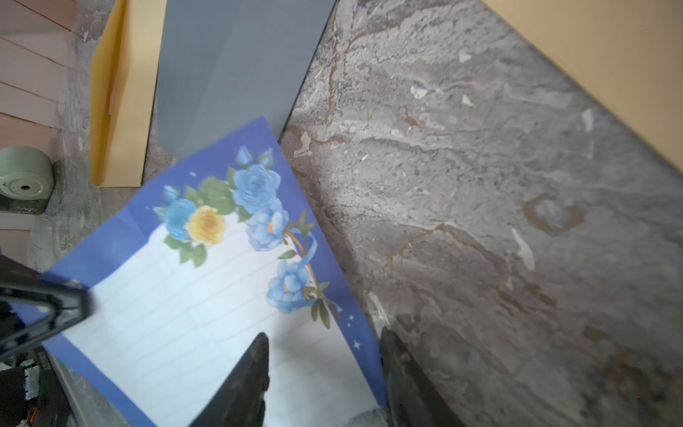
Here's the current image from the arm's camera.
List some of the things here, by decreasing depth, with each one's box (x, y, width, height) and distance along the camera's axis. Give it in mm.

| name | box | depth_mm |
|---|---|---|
| yellow envelope | [90, 0, 76, 187] | 272 |
| gray folder | [157, 0, 178, 158] | 174 |

